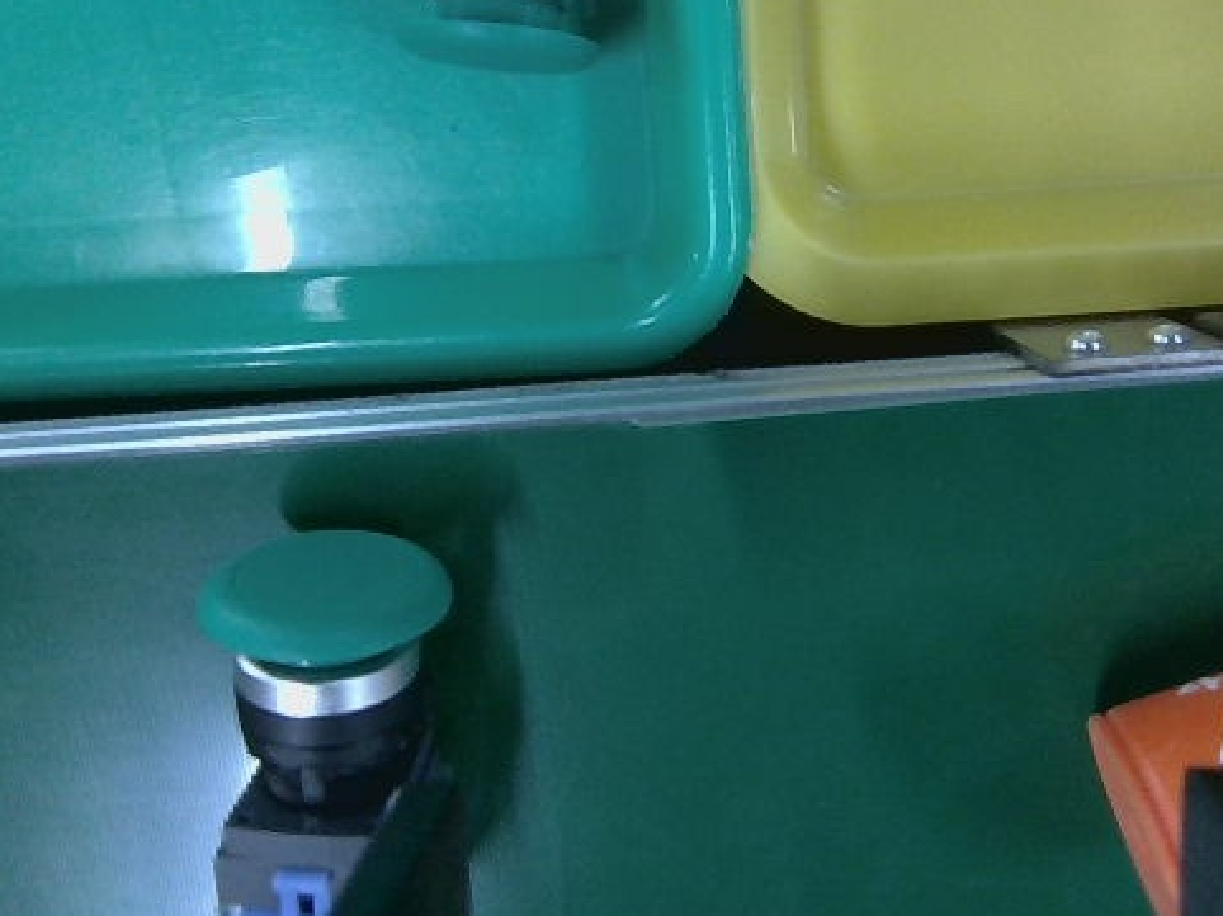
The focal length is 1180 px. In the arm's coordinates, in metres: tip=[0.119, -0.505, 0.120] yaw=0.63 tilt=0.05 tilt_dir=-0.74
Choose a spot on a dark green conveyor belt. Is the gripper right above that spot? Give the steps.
Dark green conveyor belt: pixel (775, 605)
Going straight down, the gripper lands at: (782, 590)
Gap right in the image ≈ -0.002 m
Gap up in the image ≈ -0.002 m
Image right, in the arm's axes = (cos(yaw), sin(yaw)) = (cos(0.63), sin(0.63)) = (0.808, 0.589)
Image up, in the arm's axes = (-sin(yaw), cos(yaw)) = (-0.589, 0.808)
Move = gap right · image right + gap up · image up = -0.002 · (0.808, 0.589) + (-0.002) · (-0.589, 0.808) = (0.000, -0.003) m
Goal = tip + move = (0.119, -0.505) + (0.000, -0.003) = (0.119, -0.508) m
Distance to move = √(0.000² + (-0.003)²) = 0.003 m
Lined up (within 0.02 m)? 0.003 < 0.02, so yes
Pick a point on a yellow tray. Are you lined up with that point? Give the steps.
Yellow tray: pixel (1130, 224)
Going straight down, the gripper lands at: (782, 590)
Gap right in the image ≈ 0.074 m
Gap up in the image ≈ 0.074 m
Image right, in the arm's axes = (cos(yaw), sin(yaw)) = (cos(0.63), sin(0.63)) = (0.808, 0.589)
Image up, in the arm's axes = (-sin(yaw), cos(yaw)) = (-0.589, 0.808)
Move = gap right · image right + gap up · image up = 0.074 · (0.808, 0.589) + 0.074 · (-0.589, 0.808) = (0.016, 0.103) m
Goal = tip + move = (0.119, -0.505) + (0.016, 0.103) = (0.135, -0.402) m
Distance to move = √(0.016² + 0.103²) = 0.104 m
Lined up (within 0.02 m)? 0.104 ≥ 0.02, so no
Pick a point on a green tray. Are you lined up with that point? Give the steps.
Green tray: pixel (166, 310)
Going straight down, the gripper lands at: (782, 590)
Gap right in the image ≈ -0.130 m
Gap up in the image ≈ 0.060 m
Image right, in the arm's axes = (cos(yaw), sin(yaw)) = (cos(0.63), sin(0.63)) = (0.808, 0.589)
Image up, in the arm's axes = (-sin(yaw), cos(yaw)) = (-0.589, 0.808)
Move = gap right · image right + gap up · image up = -0.130 · (0.808, 0.589) + 0.060 · (-0.589, 0.808) = (-0.140, -0.028) m
Goal = tip + move = (0.119, -0.505) + (-0.140, -0.028) = (-0.021, -0.533) m
Distance to move = √((-0.140)² + (-0.028)²) = 0.143 m
Lined up (within 0.02 m)? 0.143 ≥ 0.02, so no
